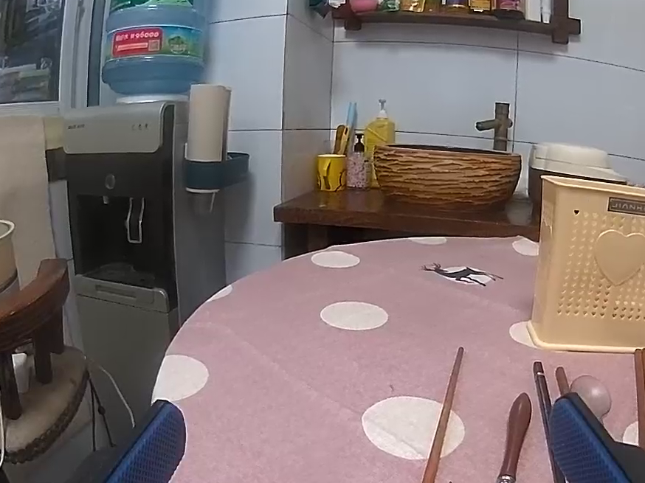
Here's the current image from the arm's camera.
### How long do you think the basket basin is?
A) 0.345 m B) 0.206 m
A

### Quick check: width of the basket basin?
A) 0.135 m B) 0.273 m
A

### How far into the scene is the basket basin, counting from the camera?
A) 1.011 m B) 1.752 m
A

